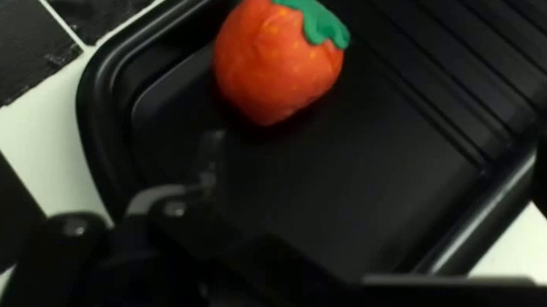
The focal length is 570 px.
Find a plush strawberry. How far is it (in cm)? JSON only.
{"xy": [277, 58], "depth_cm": 20.9}
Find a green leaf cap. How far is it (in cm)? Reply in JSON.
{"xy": [314, 15], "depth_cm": 21.4}
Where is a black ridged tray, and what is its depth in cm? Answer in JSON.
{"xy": [452, 22], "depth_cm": 26.9}
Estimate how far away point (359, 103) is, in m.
0.250
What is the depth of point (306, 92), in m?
0.217
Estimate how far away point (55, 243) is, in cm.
10.3
